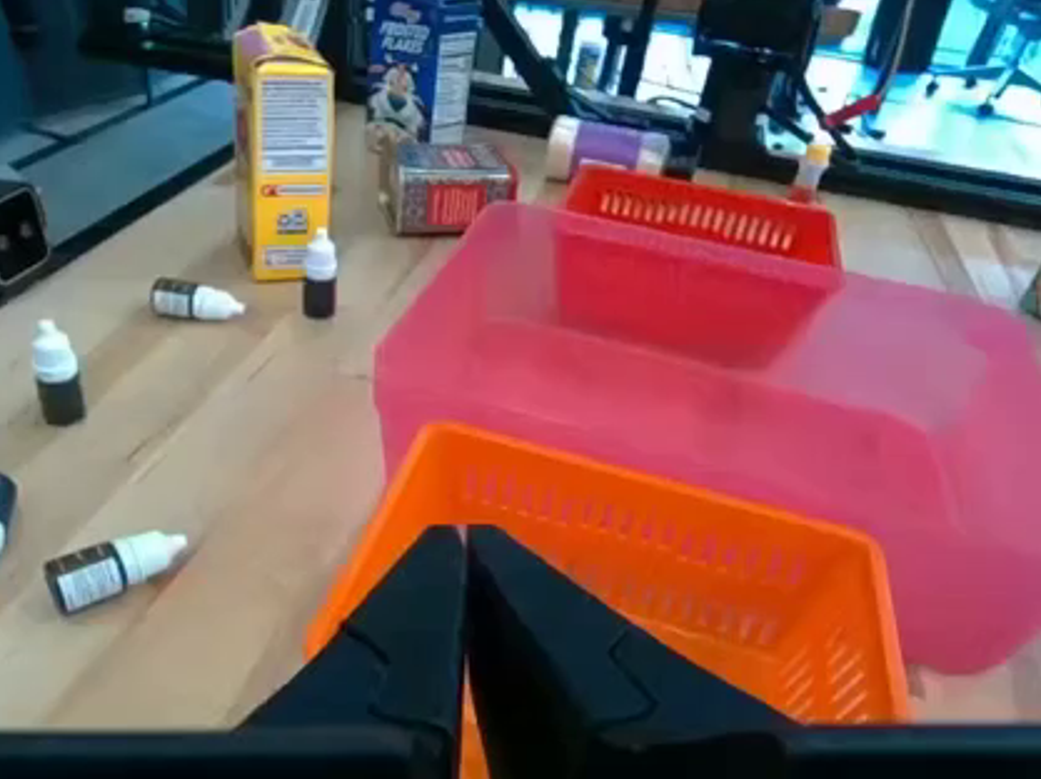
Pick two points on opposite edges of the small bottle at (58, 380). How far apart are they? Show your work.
True size: about 4.8 cm
Edges: (47, 319), (66, 425)
Size in the image = sqrt((66 - 47)^2 + (425 - 319)^2) = 108 px
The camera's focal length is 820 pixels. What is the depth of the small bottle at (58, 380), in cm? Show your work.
Distance = focal length * true size / size in the image = 820 * 4.8 / 108 = 36.4 cm
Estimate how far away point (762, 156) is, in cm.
68.6
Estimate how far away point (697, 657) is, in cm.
28.2
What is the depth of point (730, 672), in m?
0.28
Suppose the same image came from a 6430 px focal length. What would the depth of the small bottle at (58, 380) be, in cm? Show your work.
Distance = focal length * true size / size in the image = 6430 * 4.8 / 108 = 285.8 cm
